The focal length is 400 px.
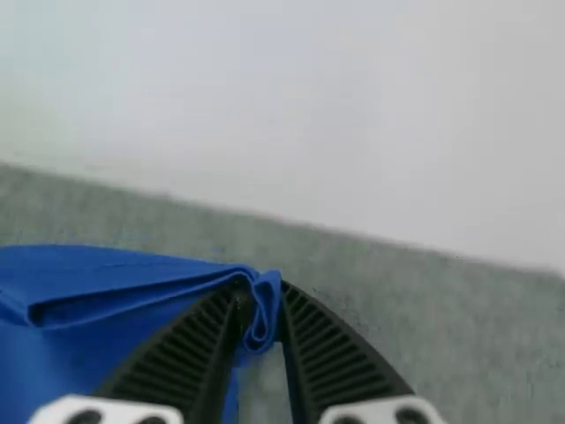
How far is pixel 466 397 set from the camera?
0.356 m

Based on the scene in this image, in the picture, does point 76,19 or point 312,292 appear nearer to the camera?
point 76,19

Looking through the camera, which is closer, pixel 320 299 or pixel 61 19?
pixel 61 19

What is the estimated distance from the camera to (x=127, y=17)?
10.47 inches

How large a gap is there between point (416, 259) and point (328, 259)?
0.106 meters

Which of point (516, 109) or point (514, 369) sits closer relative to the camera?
point (516, 109)

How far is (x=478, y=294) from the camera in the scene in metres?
0.435

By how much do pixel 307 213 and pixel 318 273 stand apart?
65mm

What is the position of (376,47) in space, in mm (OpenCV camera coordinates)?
(59, -114, 277)

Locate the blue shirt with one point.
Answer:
[116, 282]

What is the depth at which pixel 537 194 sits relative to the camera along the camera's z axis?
381 mm

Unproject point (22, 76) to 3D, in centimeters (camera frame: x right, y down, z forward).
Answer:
(-19.9, -10.1, 29.6)

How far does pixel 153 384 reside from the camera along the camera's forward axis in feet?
0.266

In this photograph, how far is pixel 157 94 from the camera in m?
0.308

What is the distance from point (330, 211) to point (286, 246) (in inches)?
2.32

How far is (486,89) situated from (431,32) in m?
0.066

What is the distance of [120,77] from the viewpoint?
0.298 meters

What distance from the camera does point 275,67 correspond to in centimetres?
29.1
